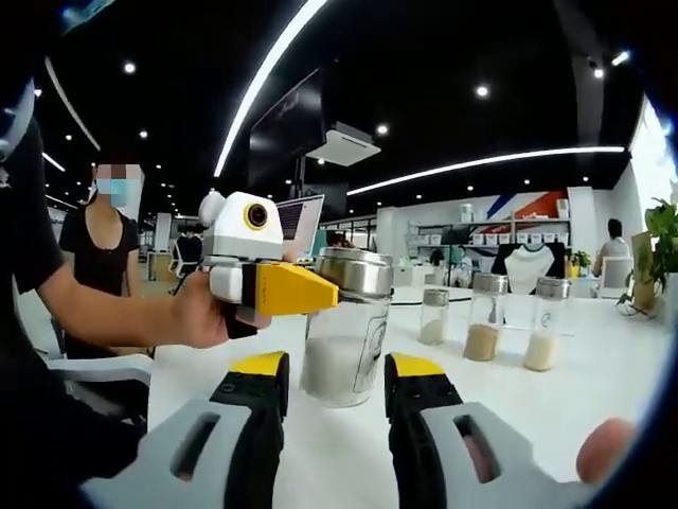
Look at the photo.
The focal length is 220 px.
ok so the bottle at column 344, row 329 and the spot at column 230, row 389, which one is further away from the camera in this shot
The bottle at column 344, row 329
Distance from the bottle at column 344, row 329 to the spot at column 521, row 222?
Approximately 16.9 feet
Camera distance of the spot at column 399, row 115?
Approximately 8.8 feet
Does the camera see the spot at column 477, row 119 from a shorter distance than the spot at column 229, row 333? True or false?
False
